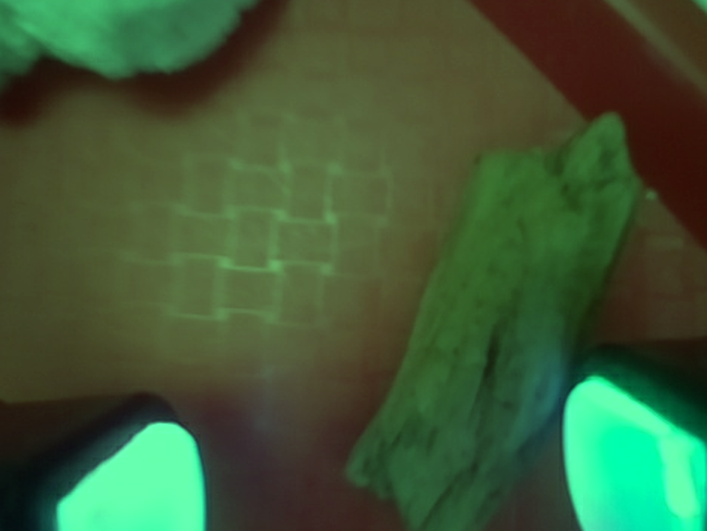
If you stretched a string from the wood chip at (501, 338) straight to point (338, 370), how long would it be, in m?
~0.028 meters
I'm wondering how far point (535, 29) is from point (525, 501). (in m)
~0.074 meters
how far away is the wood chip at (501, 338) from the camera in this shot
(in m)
~0.061 meters
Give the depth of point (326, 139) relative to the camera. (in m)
~0.080 meters
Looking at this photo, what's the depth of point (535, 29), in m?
~0.074 meters
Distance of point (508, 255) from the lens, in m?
~0.063 meters
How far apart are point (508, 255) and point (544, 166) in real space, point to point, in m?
~0.015 meters
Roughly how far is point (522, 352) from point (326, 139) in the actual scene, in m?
~0.045 meters
